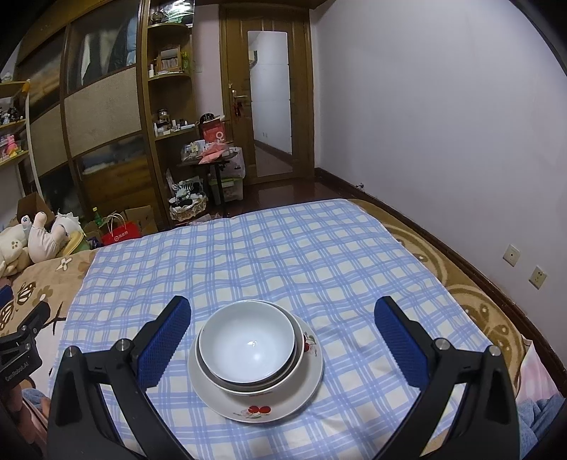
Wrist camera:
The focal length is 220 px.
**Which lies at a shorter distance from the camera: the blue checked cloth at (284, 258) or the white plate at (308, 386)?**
The white plate is closer.

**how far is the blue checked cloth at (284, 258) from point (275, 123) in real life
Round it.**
About 197 cm.

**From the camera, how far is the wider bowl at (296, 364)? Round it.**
About 22 cm from the camera.

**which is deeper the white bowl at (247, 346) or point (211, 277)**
Point (211, 277) sits farther back.

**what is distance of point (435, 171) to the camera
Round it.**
101 cm.

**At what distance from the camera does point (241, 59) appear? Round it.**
Its depth is about 152 cm.

